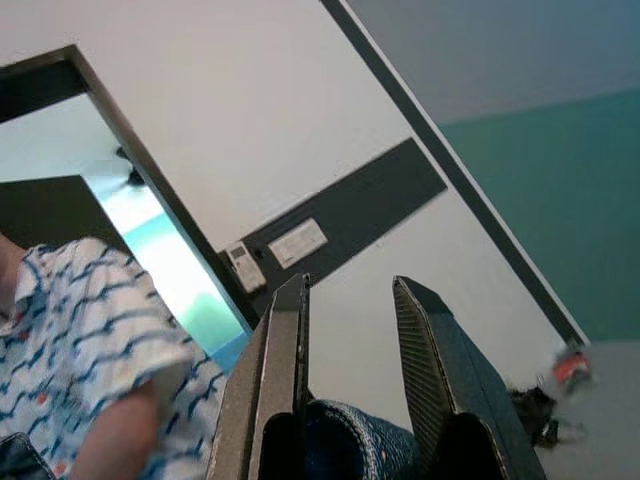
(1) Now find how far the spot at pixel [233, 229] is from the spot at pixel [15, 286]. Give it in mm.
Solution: 464mm.
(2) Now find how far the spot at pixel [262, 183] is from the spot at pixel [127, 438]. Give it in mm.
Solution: 679mm.
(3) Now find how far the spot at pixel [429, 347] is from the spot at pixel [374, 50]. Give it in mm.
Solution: 1389mm.
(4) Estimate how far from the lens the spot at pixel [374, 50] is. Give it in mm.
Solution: 1315mm.
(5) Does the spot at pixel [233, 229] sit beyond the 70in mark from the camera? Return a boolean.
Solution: False
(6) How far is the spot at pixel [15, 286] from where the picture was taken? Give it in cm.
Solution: 77.4cm.
